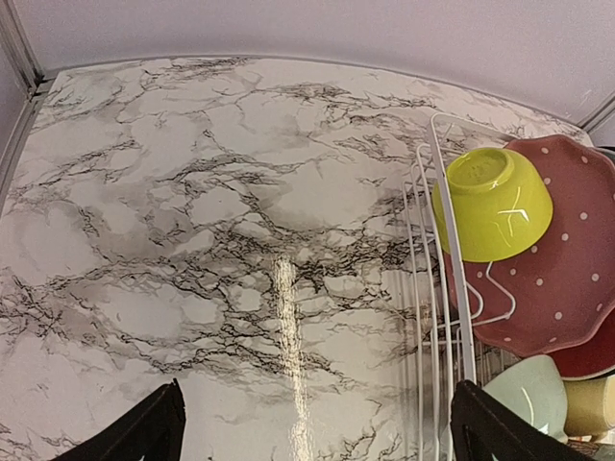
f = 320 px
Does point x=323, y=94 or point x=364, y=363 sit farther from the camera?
point x=323, y=94

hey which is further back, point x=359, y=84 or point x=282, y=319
point x=359, y=84

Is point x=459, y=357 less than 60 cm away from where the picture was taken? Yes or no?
yes

